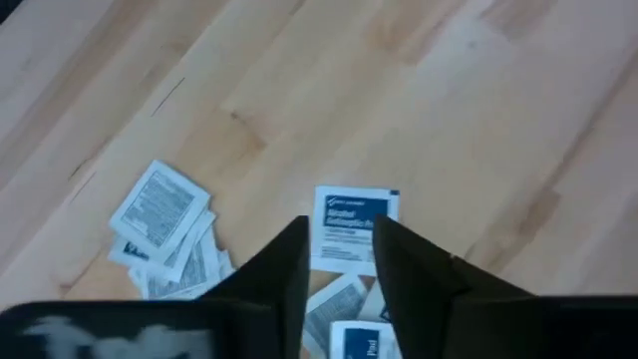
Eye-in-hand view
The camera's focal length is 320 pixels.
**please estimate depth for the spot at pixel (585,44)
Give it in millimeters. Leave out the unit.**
192

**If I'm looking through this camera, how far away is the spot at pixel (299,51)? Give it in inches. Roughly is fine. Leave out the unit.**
8

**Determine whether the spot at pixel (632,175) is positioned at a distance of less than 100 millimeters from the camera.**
No.

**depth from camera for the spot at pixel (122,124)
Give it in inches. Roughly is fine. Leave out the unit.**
9

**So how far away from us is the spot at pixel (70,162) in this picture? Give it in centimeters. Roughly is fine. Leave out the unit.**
22

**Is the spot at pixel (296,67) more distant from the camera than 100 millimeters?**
Yes.

